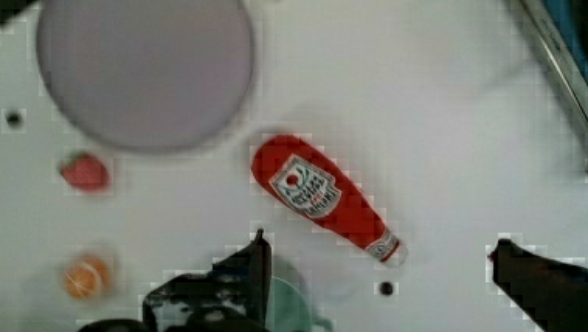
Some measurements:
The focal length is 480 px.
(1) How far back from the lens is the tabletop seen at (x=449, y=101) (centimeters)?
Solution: 56.1 cm
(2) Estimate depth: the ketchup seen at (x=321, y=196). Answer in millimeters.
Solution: 512 mm
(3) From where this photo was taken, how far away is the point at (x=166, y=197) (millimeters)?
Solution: 548 mm
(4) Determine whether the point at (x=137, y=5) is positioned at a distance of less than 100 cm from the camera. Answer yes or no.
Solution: Yes
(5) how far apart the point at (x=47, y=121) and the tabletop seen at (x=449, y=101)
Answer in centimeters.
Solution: 46.3 cm
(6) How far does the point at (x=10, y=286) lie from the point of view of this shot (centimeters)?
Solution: 53.8 cm
